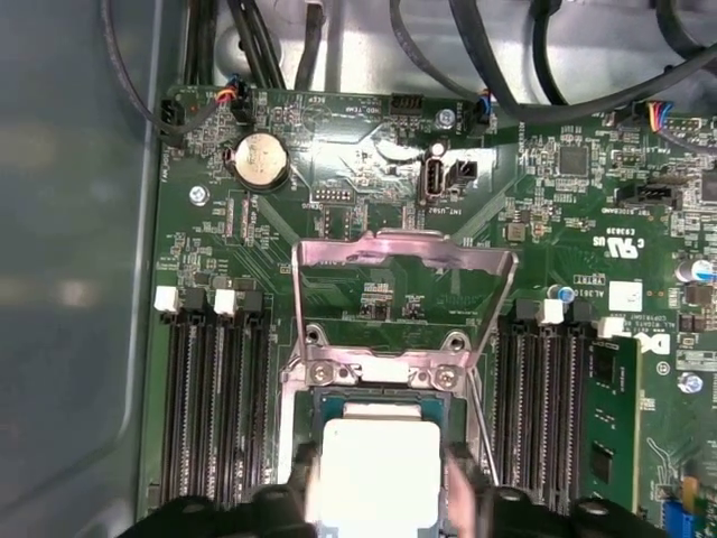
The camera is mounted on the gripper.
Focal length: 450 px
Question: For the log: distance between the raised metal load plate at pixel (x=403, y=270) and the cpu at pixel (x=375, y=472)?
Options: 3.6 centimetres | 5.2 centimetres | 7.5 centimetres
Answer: 7.5 centimetres

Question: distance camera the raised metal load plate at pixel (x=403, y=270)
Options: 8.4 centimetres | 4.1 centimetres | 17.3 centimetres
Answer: 17.3 centimetres

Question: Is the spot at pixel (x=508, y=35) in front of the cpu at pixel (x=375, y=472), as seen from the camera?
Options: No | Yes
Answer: No

